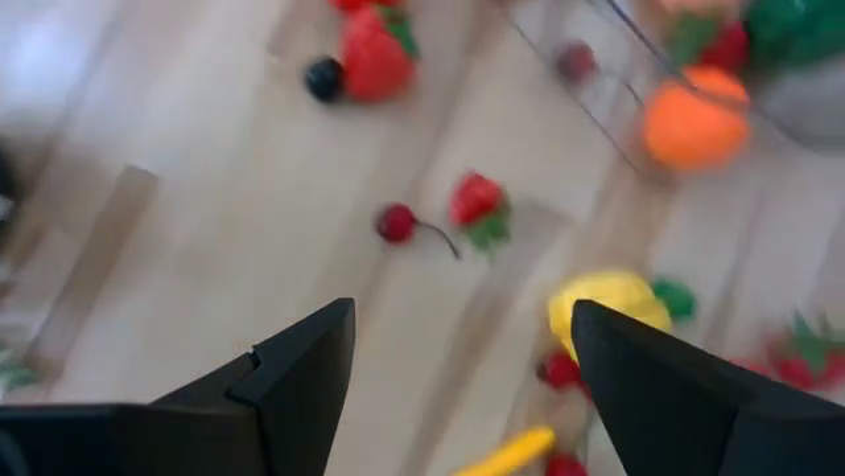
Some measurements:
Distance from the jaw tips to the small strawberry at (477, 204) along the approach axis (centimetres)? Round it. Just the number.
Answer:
12
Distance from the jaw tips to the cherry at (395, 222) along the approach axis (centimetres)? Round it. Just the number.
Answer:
12
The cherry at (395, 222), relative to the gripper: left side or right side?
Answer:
left
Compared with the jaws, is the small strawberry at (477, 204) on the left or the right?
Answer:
right
